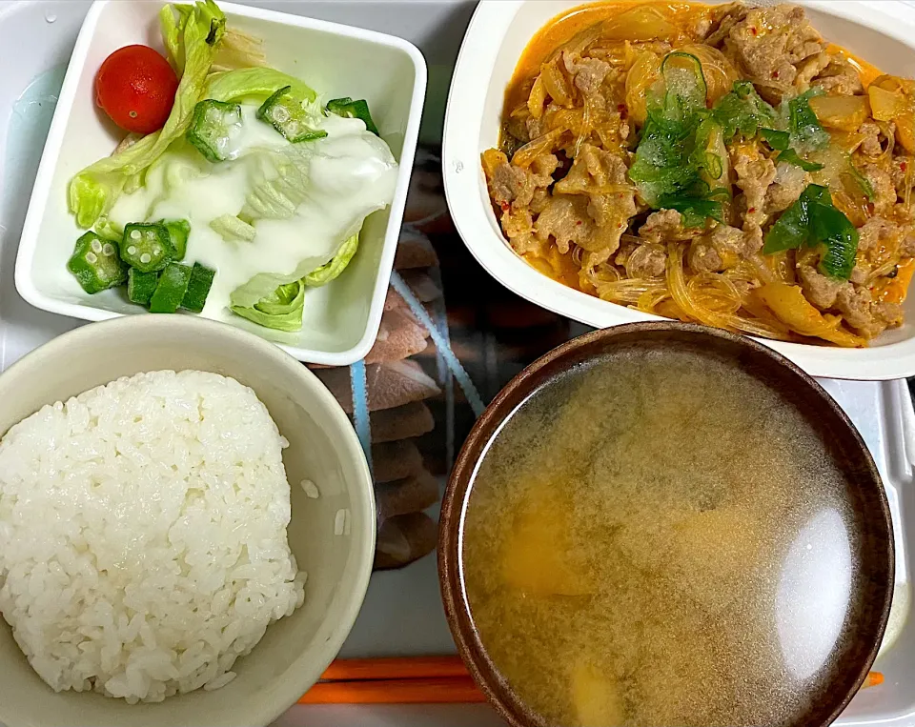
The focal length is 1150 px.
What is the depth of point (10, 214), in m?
0.313
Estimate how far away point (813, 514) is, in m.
0.279
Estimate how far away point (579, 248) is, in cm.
31.9
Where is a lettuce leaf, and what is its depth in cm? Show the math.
Location: (288, 290)
Opposite edges: (241, 315), (358, 246)
Apparent size = sqrt((358 - 241)^2 + (315 - 246)^2) = 136 px
True size: about 3.6 cm
Distance from the camera = focal length * true size / apparent size = 1150 * 3.6 / 136 = 30.4 cm
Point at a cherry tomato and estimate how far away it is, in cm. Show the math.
Location: (136, 89)
Opposite edges: (122, 48), (151, 132)
Apparent size = sqrt((151 - 122)^2 + (132 - 48)^2) = 89 px
True size: about 2.3 cm
Distance from the camera = focal length * true size / apparent size = 1150 * 2.3 / 89 = 29.7 cm
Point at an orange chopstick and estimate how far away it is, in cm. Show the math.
Location: (408, 684)
Opposite edges: (303, 698), (880, 679)
Apparent size = sqrt((880 - 303)^2 + (698 - 679)^2) = 577 px
True size: about 15.8 cm
Distance from the camera = focal length * true size / apparent size = 1150 * 15.8 / 577 = 31.5 cm
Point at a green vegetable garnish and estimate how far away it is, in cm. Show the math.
Location: (681, 146)
Opposite edges: (675, 52), (684, 224)
Apparent size = sqrt((684 - 675)^2 + (224 - 52)^2) = 172 px
True size: about 4.6 cm
Distance from the camera = focal length * true size / apparent size = 1150 * 4.6 / 172 = 30.8 cm
